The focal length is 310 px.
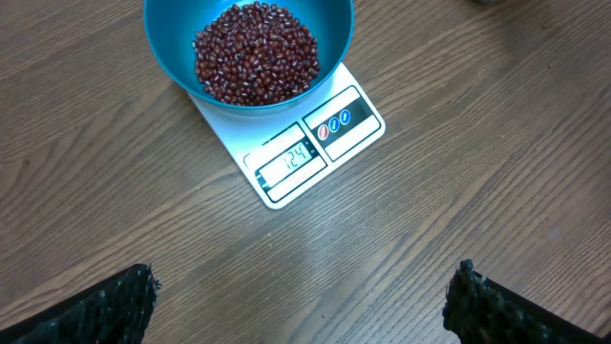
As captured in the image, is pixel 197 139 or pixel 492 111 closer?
pixel 197 139

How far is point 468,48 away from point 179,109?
1.128 ft

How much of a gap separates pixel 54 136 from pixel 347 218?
31.7 cm

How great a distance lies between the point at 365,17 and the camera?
369 millimetres

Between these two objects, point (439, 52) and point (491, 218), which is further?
point (439, 52)

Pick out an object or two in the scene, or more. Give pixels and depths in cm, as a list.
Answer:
- white scale (315, 143): 31.9 cm
- blue bowl (247, 53): 28.9 cm

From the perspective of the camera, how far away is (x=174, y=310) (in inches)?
11.76

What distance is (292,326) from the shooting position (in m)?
0.304

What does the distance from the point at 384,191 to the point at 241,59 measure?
0.196 m

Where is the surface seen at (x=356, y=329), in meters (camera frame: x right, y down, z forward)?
(0.050, 0.156, 0.308)

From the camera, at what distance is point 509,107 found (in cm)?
36.2

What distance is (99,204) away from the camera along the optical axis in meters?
0.310

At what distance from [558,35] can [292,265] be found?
0.429 metres

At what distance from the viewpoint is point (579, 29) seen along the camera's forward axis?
38.7cm

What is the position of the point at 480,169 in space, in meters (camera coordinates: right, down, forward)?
(0.196, -0.004, 0.346)

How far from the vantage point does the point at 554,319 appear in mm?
63

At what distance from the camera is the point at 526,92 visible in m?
0.367
